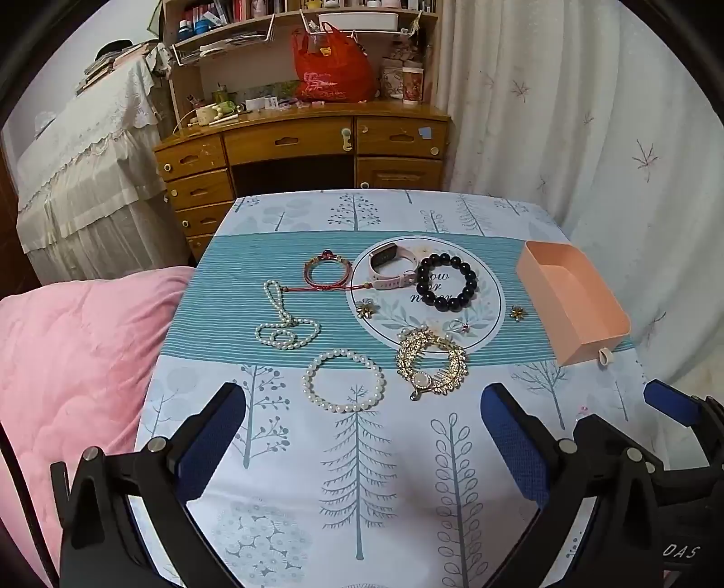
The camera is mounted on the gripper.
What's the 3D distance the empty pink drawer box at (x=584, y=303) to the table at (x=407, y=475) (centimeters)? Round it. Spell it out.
thirty-five centimetres
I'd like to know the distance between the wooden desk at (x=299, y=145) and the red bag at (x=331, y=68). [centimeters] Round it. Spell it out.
thirty-four centimetres
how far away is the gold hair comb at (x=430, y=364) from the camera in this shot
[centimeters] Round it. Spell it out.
twenty-seven centimetres
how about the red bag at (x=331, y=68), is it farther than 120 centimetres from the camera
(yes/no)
no
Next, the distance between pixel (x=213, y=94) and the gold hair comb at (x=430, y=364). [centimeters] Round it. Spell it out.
one hundred fifty-six centimetres
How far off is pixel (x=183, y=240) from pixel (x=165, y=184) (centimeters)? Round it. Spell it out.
thirty-five centimetres
